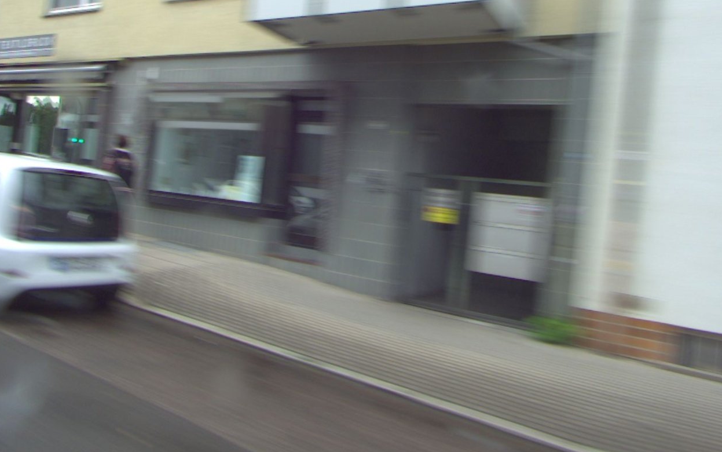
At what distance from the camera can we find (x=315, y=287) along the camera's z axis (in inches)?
325

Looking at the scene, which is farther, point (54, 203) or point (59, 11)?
point (59, 11)

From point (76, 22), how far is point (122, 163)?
4.20 metres

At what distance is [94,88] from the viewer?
11093mm

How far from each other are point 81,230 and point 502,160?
9.55 meters

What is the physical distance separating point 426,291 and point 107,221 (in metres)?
5.53

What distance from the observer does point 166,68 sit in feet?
34.2

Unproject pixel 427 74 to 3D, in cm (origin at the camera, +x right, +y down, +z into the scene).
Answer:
(93, -204, 793)

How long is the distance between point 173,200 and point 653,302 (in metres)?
7.57

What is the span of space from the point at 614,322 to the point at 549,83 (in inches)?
112

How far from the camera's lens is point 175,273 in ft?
25.8

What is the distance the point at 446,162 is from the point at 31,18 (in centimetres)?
1001

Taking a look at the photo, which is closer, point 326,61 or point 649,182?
point 649,182

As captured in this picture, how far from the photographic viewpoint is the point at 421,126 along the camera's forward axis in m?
8.80

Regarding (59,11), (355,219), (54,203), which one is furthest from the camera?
(59,11)

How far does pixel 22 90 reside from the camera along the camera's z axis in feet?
40.6

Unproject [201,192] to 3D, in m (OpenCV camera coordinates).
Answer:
(-3.07, -0.63, 10.87)

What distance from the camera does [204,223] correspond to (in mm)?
9864

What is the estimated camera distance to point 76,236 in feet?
18.0

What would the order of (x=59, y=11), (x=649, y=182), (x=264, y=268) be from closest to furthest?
(x=649, y=182) → (x=264, y=268) → (x=59, y=11)

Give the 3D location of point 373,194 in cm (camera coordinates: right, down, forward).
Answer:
(18, -44, 827)

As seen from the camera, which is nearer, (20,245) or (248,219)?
(20,245)

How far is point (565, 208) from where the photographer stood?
6.98 m
